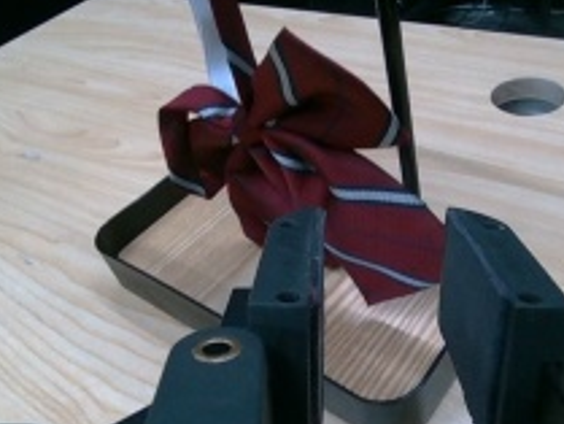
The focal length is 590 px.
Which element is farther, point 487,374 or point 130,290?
point 130,290

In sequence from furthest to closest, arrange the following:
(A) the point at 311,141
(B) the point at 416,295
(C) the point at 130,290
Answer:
(C) the point at 130,290
(B) the point at 416,295
(A) the point at 311,141

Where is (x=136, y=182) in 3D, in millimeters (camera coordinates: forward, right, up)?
(411, -98, 20)

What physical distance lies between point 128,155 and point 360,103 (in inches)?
11.07

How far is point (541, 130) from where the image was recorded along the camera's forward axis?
357 mm

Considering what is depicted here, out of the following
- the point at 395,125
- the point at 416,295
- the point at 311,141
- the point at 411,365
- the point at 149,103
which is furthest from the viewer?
the point at 149,103

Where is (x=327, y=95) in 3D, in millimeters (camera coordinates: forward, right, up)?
(194, 16, 38)

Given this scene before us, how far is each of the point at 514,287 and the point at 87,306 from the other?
0.290m

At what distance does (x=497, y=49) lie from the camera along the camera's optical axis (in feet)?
1.456

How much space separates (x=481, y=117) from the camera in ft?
1.253

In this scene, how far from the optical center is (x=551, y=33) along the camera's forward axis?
1.697 m

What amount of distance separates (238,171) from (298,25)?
0.330 m

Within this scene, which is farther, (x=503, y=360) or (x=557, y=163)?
(x=557, y=163)

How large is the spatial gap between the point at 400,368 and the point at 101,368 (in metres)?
0.147

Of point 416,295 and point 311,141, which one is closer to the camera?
point 311,141

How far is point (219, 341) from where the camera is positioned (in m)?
0.072

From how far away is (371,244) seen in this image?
0.757ft

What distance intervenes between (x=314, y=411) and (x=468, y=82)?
1.254 feet

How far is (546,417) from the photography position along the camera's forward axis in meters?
0.074

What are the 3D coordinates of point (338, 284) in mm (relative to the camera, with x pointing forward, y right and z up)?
(284, 28, -36)

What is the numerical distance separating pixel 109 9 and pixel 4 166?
291 millimetres

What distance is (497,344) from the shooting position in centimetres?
7.5

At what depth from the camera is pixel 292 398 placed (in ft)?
0.250
